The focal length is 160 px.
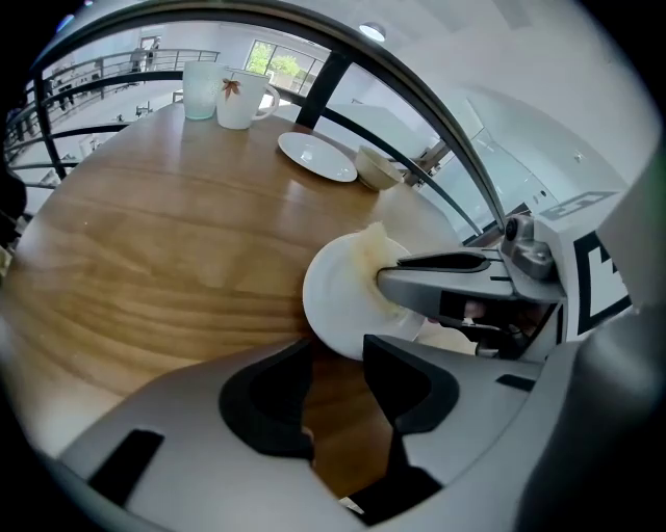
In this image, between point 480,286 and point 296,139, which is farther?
point 296,139

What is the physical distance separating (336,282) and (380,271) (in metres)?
0.040

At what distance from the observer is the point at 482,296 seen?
69 millimetres

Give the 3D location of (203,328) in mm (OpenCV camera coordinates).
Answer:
(-84, 40, 78)

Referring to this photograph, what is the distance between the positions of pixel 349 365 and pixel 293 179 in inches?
8.66

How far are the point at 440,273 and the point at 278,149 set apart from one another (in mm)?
279

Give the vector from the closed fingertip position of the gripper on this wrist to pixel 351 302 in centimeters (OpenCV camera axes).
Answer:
(0.5, -2.1, 2.3)

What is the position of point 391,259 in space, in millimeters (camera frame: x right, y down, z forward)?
(52, -5, 143)

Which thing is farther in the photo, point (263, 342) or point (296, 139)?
point (296, 139)

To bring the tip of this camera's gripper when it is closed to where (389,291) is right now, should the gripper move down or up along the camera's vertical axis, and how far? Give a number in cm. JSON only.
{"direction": "up", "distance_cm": 3.1}

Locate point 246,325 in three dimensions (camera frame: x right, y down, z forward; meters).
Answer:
(-0.060, 0.041, 0.093)

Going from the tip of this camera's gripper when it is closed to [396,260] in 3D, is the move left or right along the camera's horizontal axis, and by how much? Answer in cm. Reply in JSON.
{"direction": "right", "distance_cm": 5.1}

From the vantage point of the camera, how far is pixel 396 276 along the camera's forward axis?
116 mm

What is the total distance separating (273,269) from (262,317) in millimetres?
39

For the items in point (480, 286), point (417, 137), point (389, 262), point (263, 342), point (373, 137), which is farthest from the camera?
point (417, 137)

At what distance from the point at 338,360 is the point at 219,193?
7.29 inches

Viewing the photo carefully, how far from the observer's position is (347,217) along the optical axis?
0.207 metres

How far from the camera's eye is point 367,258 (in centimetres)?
14.4

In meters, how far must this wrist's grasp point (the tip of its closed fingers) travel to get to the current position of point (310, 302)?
0.037

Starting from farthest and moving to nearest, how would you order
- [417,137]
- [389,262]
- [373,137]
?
[417,137] → [373,137] → [389,262]

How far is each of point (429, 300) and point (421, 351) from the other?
43mm

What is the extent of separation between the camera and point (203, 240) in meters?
0.101

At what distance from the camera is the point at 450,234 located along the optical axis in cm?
50.1

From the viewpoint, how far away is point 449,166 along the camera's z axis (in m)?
2.848

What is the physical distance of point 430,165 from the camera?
6.115 ft

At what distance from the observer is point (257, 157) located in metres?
0.178

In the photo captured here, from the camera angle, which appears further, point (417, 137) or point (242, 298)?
point (417, 137)
